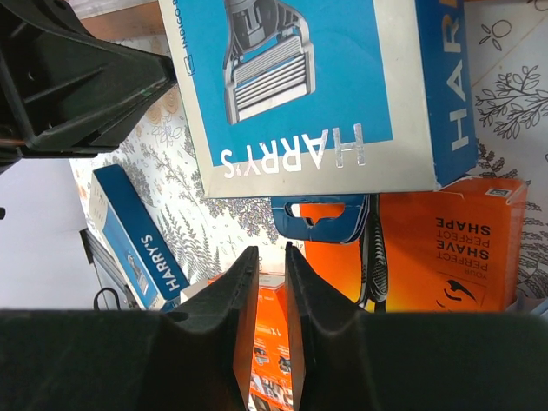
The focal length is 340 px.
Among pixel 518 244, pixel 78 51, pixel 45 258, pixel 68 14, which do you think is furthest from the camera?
pixel 45 258

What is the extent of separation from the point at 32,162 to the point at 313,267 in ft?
2.139

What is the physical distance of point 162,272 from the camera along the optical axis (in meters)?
0.399

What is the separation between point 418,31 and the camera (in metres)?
0.086

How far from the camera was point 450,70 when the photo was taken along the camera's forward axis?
100 mm

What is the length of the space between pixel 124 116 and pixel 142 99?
0.065 ft

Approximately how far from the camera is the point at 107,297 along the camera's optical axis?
805mm

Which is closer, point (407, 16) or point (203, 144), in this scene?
point (407, 16)

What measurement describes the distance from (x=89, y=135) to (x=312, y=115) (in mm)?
152

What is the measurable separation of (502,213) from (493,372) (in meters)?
0.105

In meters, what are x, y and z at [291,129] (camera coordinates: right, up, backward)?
(0.006, 0.027, -0.121)

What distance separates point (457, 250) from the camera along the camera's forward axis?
132 millimetres

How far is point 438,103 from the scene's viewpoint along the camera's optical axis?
3.71 inches

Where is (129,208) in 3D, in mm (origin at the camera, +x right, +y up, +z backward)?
(-178, -3, -420)

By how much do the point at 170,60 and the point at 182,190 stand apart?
0.590ft

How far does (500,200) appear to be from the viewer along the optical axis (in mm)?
116

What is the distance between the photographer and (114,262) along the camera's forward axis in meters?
0.657

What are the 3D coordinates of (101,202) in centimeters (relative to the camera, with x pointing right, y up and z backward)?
(-22.7, 0.3, -44.7)

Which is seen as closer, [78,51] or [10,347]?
[10,347]

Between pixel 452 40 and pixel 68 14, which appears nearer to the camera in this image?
pixel 452 40

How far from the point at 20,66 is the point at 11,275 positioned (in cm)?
67.6

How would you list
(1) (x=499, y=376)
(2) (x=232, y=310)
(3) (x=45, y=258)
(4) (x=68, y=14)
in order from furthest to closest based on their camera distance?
(3) (x=45, y=258) → (4) (x=68, y=14) → (2) (x=232, y=310) → (1) (x=499, y=376)

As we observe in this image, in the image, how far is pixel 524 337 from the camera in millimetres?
32
